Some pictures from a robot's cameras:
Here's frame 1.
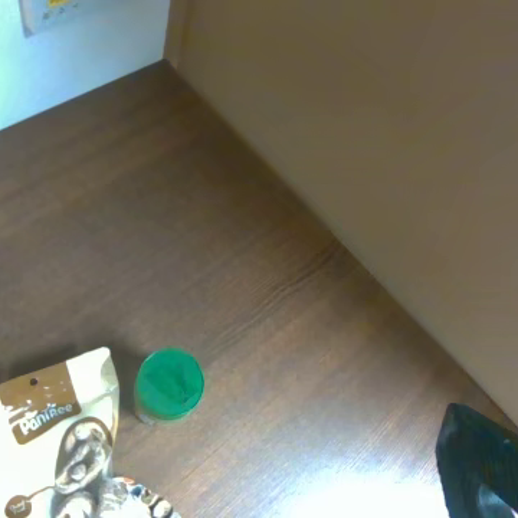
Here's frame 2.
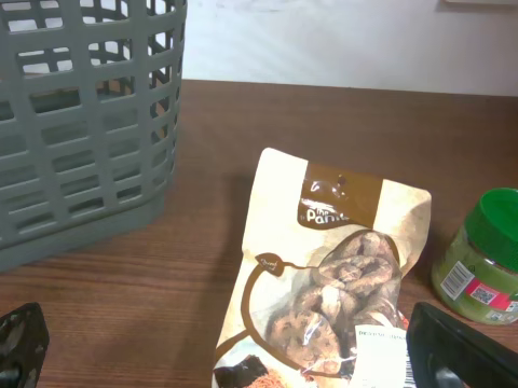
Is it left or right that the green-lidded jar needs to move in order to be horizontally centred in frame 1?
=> right
